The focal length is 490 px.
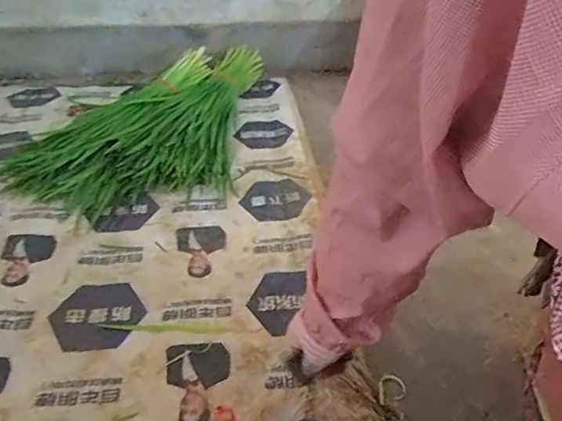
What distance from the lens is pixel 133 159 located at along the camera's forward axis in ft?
3.068

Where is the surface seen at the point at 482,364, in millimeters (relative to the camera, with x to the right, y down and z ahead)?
(281, 215, 681)

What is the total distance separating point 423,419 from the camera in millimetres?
615

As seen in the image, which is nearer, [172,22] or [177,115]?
[177,115]

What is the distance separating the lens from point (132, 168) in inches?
36.57

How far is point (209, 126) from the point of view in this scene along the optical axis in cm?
101.5

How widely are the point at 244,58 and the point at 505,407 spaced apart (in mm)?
1006

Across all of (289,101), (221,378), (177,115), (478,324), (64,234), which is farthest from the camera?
(289,101)

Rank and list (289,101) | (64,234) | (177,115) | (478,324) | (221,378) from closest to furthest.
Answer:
(221,378)
(478,324)
(64,234)
(177,115)
(289,101)

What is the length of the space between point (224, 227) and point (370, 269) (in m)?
0.483

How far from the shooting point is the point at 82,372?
0.632 metres

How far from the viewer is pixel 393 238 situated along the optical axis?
15.54 inches

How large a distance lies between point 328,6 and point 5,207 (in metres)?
0.926

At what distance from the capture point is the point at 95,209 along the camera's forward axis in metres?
0.874

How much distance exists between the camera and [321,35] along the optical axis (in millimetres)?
1352

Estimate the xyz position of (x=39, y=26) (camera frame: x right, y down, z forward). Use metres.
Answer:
(-0.554, -0.423, 1.114)

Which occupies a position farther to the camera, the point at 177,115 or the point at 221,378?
the point at 177,115

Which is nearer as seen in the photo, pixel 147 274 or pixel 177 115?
pixel 147 274

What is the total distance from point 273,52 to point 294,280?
31.15 inches

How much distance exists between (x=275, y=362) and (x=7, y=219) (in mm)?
551

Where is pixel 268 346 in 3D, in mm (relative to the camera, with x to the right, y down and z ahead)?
(-18, 190, 677)

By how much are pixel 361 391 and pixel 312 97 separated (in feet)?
2.792

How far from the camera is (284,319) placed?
2.344 feet
